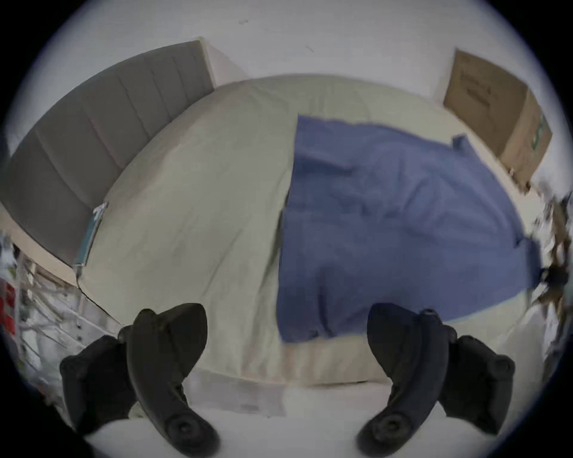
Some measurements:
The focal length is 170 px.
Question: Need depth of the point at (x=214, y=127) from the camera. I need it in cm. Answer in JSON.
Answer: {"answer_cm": 35.2}

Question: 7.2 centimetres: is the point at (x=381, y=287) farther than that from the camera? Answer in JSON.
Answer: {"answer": true}

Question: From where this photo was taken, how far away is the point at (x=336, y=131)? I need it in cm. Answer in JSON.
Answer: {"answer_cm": 28.6}

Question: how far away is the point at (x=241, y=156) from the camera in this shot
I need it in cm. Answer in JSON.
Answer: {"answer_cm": 26.8}

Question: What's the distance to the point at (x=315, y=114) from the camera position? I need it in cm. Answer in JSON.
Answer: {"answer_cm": 33.9}

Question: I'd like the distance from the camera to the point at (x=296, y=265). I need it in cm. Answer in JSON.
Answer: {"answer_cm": 16.6}

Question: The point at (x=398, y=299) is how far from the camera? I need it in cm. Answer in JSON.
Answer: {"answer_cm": 13.4}

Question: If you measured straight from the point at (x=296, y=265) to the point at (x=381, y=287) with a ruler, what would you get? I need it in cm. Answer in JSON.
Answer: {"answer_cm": 8.8}

